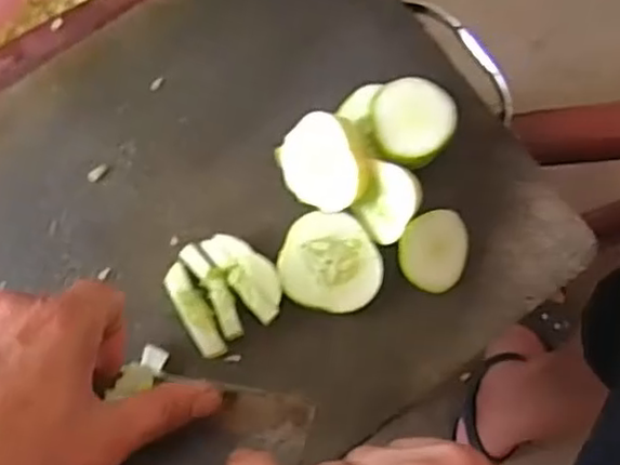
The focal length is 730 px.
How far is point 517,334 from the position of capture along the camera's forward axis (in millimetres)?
749

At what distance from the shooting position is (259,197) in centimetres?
42.0

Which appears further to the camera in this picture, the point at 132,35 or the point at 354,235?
the point at 132,35

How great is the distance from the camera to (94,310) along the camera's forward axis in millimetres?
315

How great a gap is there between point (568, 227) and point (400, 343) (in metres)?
0.119

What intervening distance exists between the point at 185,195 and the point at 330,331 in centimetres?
11.3

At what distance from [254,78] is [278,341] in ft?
0.499

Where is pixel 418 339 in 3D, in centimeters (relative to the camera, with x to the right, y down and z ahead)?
(5.9, 5.8, 39.2)

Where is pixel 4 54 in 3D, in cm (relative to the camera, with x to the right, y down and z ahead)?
(-17.7, -10.3, 46.5)

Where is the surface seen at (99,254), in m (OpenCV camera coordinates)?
(-0.114, 0.013, 0.416)

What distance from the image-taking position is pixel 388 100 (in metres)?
0.398

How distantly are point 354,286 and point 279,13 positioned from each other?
0.167 m

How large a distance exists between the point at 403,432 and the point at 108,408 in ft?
1.653

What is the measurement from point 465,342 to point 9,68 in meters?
0.311

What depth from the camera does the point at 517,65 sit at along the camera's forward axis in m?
0.874

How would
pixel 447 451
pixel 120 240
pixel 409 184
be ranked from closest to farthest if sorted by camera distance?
pixel 447 451 → pixel 409 184 → pixel 120 240

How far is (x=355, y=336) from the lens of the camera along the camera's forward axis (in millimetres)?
396

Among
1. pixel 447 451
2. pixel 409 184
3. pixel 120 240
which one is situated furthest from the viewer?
pixel 120 240

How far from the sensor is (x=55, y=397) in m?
0.285

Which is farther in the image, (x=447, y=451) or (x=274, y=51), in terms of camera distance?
(x=274, y=51)

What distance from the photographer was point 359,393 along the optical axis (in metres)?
0.386

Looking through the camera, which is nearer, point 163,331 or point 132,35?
point 163,331

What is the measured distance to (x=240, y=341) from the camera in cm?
40.0
